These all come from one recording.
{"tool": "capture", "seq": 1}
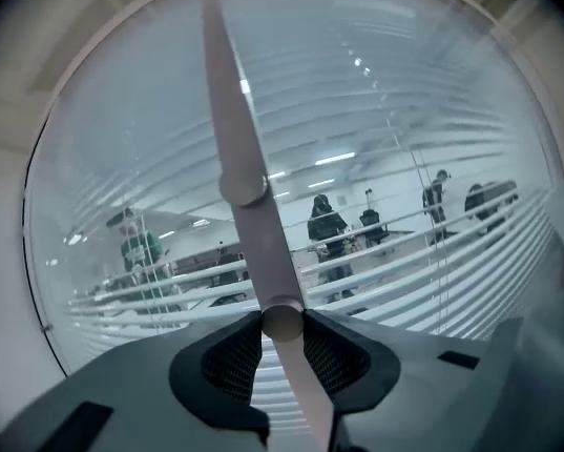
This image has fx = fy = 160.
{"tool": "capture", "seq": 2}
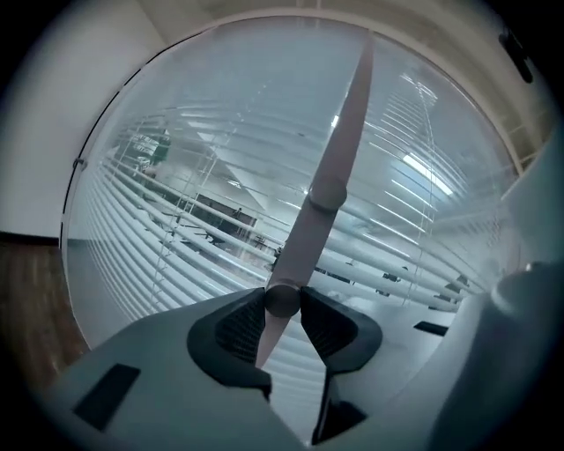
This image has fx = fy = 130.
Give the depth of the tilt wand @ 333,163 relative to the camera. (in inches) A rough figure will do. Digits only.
5
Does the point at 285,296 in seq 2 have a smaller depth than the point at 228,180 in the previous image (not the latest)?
Yes
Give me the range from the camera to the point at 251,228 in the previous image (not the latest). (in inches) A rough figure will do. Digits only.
5
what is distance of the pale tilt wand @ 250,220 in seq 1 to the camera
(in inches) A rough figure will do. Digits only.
5
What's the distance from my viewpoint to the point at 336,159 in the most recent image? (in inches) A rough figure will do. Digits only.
5
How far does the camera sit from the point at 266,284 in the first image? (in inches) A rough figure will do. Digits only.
5
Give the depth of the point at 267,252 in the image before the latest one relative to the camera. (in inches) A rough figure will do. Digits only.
5
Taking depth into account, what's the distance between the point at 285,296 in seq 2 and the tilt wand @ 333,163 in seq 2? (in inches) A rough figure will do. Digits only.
5
